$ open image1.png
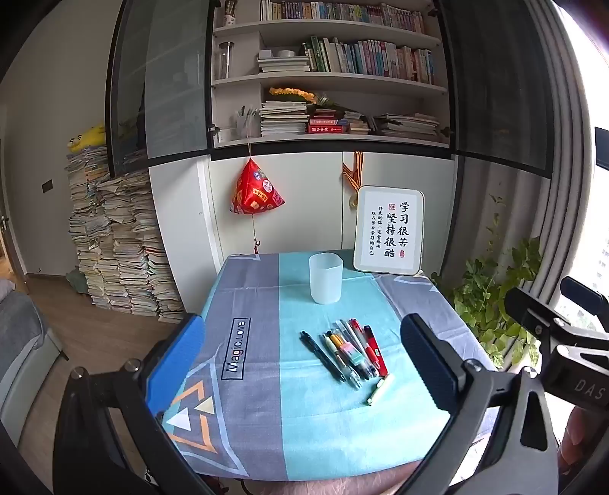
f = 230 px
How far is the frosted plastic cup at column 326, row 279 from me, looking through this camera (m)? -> 0.493
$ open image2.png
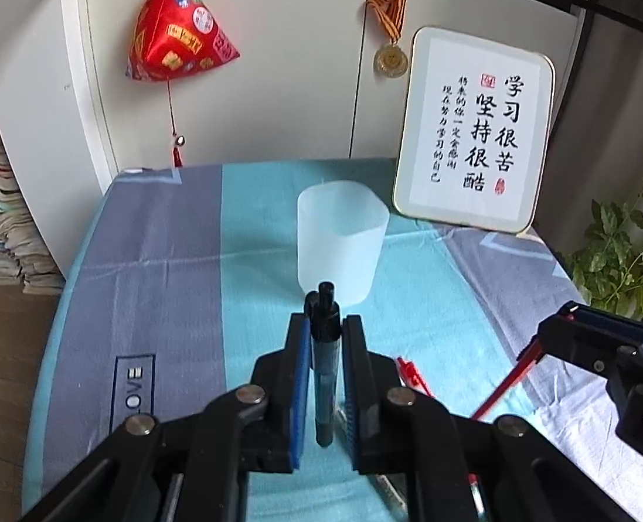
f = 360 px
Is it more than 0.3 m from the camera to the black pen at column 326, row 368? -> No.
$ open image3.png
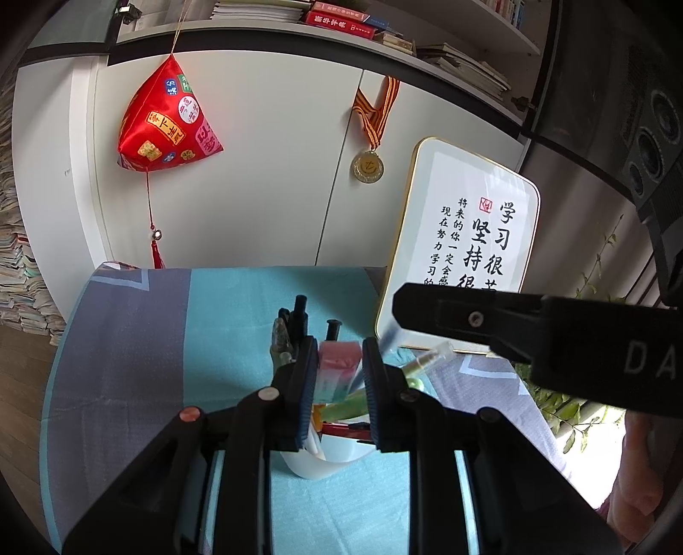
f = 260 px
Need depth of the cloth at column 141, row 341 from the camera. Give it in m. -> 0.209
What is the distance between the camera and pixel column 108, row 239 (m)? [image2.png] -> 0.374
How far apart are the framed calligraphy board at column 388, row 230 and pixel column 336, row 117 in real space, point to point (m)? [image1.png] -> 0.641
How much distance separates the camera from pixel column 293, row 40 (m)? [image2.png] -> 0.559
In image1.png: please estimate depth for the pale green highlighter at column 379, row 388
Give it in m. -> 0.305
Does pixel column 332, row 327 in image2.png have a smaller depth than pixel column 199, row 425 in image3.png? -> No.
